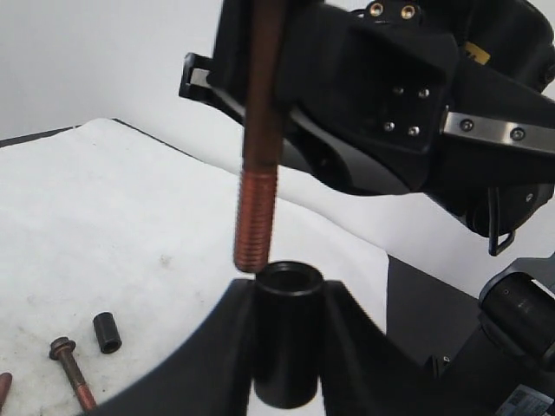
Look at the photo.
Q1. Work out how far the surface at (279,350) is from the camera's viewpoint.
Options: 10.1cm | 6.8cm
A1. 10.1cm

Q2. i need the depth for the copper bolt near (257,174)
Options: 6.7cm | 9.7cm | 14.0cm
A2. 9.7cm

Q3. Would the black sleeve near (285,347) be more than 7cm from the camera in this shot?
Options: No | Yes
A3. Yes

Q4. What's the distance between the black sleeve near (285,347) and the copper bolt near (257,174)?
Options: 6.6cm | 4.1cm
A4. 4.1cm

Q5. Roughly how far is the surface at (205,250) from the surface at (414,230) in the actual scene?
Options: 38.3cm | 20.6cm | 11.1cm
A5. 38.3cm

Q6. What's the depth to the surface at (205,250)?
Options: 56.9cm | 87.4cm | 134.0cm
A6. 56.9cm

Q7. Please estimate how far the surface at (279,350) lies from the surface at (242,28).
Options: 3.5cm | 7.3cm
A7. 7.3cm

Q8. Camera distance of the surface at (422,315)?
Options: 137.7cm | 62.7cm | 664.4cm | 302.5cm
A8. 62.7cm

